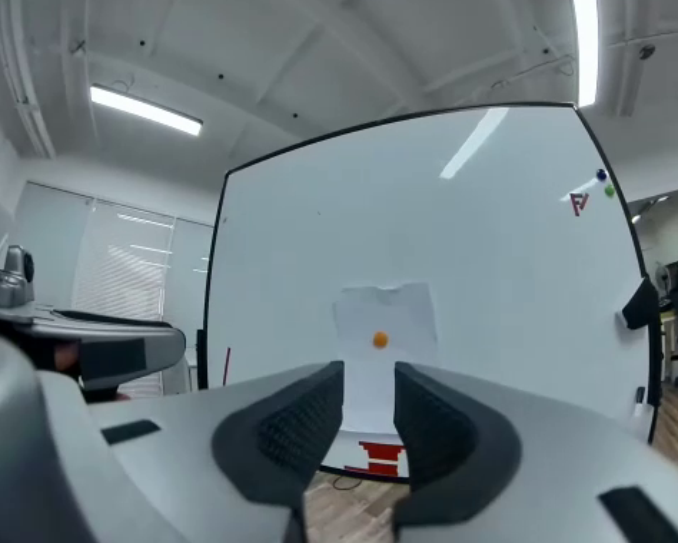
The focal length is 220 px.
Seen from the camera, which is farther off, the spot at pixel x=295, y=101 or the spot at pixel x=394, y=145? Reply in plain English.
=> The spot at pixel x=295, y=101 is the farther one.
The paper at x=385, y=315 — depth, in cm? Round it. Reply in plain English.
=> The paper at x=385, y=315 sits about 45 cm away.
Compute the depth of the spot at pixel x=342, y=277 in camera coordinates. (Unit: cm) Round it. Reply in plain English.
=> It's about 50 cm away.
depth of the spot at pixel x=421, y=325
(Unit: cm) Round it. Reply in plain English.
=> The camera is 41 cm from the spot at pixel x=421, y=325.
